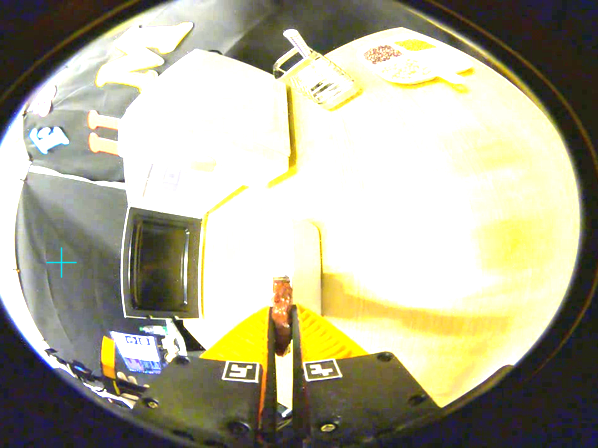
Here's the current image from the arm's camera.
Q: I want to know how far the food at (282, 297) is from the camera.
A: approximately 126 mm
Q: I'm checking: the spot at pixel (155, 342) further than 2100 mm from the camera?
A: no
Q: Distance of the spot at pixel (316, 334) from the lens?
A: approximately 98 mm
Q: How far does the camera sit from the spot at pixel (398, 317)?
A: approximately 135 mm
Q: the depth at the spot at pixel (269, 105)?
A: approximately 265 mm
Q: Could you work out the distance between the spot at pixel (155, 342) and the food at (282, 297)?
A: approximately 1569 mm
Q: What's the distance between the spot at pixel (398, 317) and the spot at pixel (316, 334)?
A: approximately 84 mm
